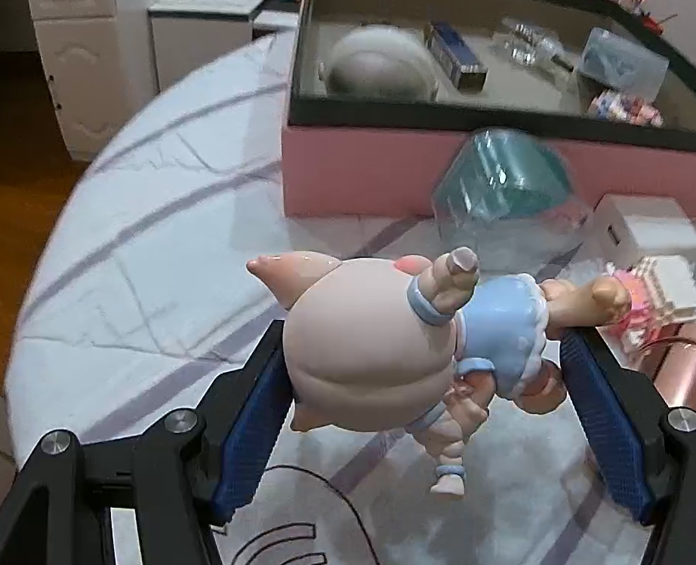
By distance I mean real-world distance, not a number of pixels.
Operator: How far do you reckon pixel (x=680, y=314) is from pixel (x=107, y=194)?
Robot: Around 25.9 centimeters
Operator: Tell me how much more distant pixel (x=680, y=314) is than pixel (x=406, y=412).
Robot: Around 6.0 centimeters
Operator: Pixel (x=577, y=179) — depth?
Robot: Around 19.1 centimeters
